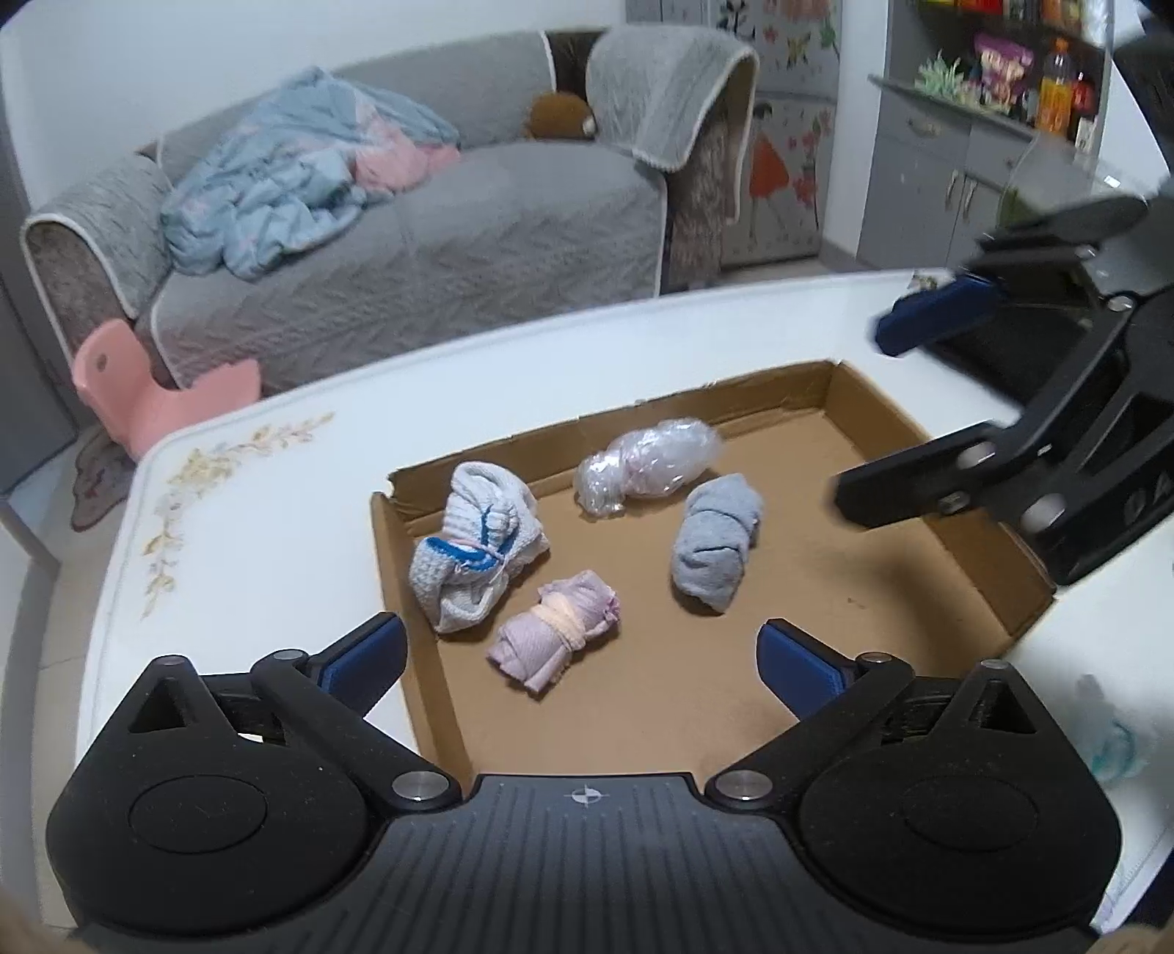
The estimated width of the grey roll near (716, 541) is 3.8 centimetres.
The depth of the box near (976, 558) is 27.8 centimetres.
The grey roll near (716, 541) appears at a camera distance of 27.1 centimetres.
